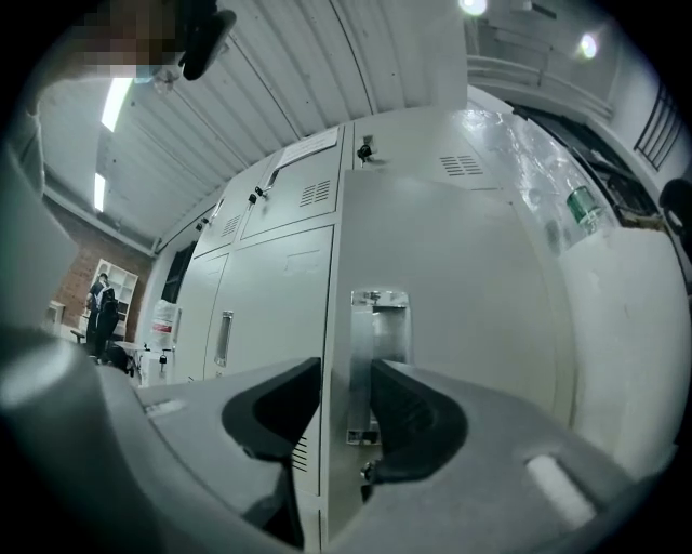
Between the point at (x=254, y=359) and the point at (x=220, y=231), the greater distance from the camera belongs to the point at (x=220, y=231).
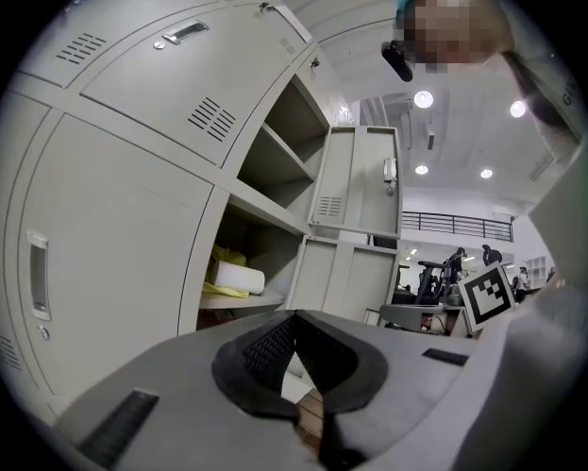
Between the point at (x=342, y=271) and the point at (x=266, y=327), the greater distance from the camera belongs to the point at (x=342, y=271).
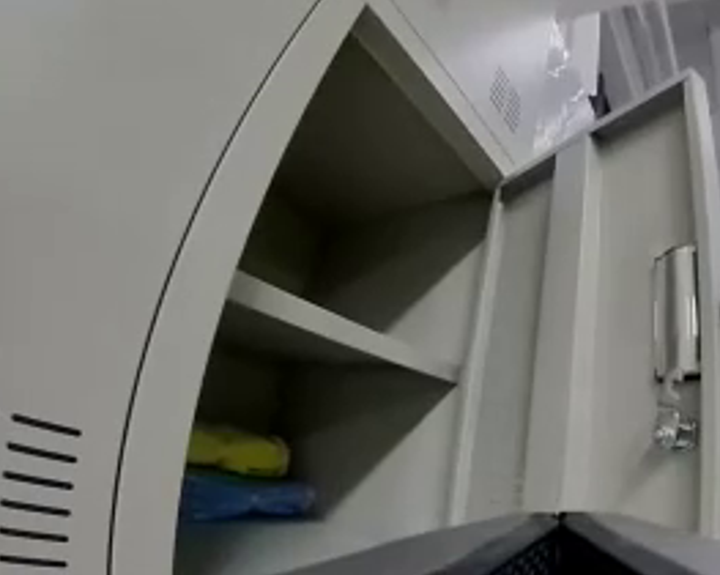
Between the point at (x=214, y=297) and the point at (x=685, y=50), the greater distance from the camera belongs to the point at (x=685, y=50).
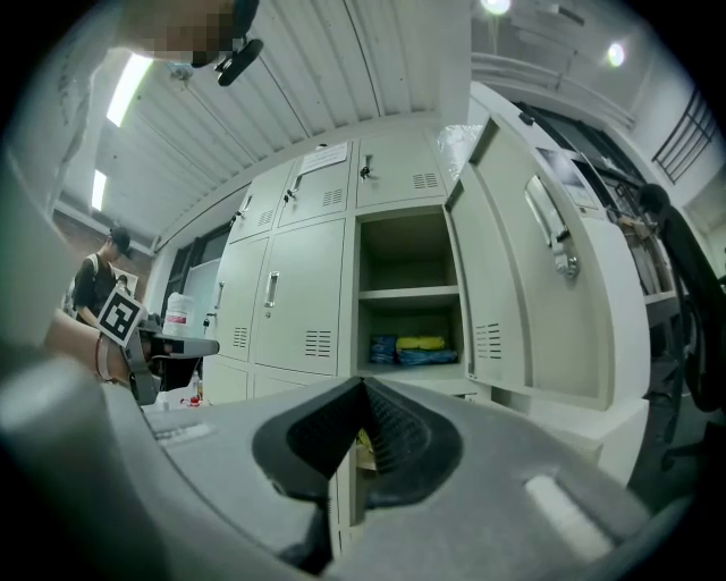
Between the point at (x=506, y=279) and the point at (x=235, y=326), the greater distance from the camera belongs to the point at (x=235, y=326).
